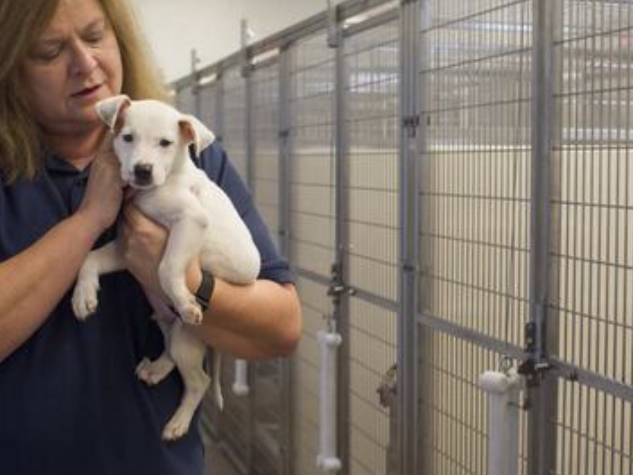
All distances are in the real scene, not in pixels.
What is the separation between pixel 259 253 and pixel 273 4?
8497mm

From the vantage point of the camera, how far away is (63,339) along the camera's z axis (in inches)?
53.1

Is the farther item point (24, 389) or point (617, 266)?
point (617, 266)

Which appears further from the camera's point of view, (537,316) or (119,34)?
(537,316)

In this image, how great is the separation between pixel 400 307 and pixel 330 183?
81cm

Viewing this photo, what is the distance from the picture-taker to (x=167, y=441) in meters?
1.40

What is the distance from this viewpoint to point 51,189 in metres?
1.39

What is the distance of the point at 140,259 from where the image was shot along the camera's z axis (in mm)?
1395

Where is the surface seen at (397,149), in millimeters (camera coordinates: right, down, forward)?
(225, -245, 2738)

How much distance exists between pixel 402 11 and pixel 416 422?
107 centimetres

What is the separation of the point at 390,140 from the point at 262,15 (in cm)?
716

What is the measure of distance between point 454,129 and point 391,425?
3.07ft

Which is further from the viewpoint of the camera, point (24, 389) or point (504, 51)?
point (504, 51)

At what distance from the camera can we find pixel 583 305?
1.84m

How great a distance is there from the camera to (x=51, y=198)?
1.39m

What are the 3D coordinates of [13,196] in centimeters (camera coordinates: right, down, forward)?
(-41, -6, 135)

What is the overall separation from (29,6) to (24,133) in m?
0.17

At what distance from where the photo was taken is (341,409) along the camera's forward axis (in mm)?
3221

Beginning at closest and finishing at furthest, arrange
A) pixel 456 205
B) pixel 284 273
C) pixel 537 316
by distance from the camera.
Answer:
pixel 284 273 → pixel 537 316 → pixel 456 205

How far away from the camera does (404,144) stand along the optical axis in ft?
8.41

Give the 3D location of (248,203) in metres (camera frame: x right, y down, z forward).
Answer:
(-0.11, -0.05, 1.60)

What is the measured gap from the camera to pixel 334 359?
2927mm

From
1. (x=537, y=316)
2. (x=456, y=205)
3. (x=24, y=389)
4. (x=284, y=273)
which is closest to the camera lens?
(x=24, y=389)
